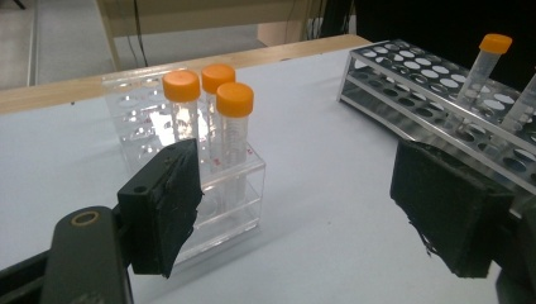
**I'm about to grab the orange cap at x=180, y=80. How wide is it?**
It measures about 0.8 inches.

